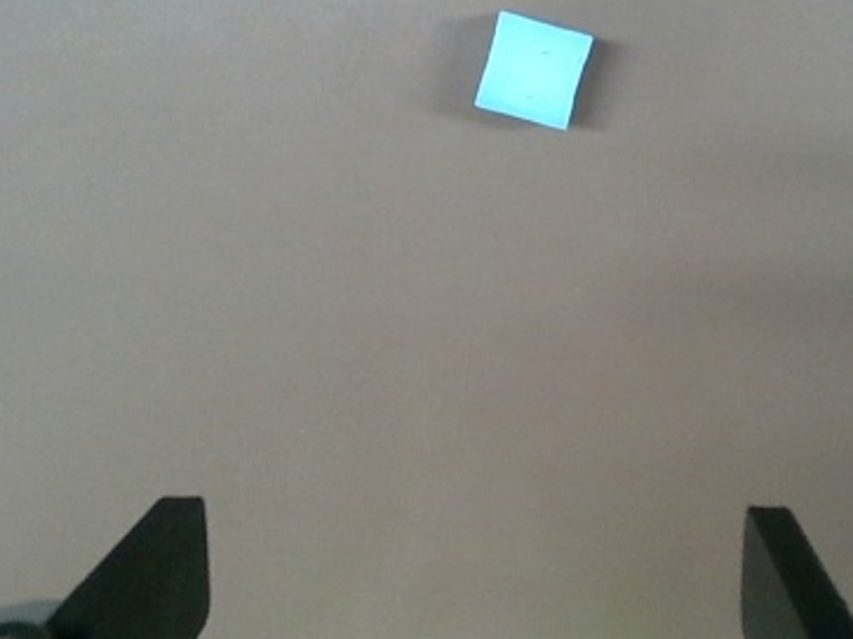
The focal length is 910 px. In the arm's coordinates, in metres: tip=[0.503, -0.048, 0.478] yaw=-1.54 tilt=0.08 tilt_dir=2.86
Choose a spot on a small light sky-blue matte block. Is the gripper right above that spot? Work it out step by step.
Small light sky-blue matte block: at (534, 69)
Going straight down, the gripper lands at: (535, 191)
Gap right in the image ≈ 0.003 m
Gap up in the image ≈ 0.085 m
Image right, in the arm's axes = (cos(yaw), sin(yaw)) = (cos(-1.54), sin(-1.54)) = (0.031, -1.000)
Image up, in the arm's axes = (-sin(yaw), cos(yaw)) = (1.000, 0.031)
Move = gap right · image right + gap up · image up = 0.003 · (0.031, -1.000) + 0.085 · (1.000, 0.031) = (0.085, 0.000) m
New position = tip + move = (0.503, -0.048) + (0.085, 0.000) = (0.588, -0.048) m
Distance to move = √(0.085² + 0.000²) = 0.085 m
Lined up (within 0.02 m)? 0.085 ≥ 0.02, so no
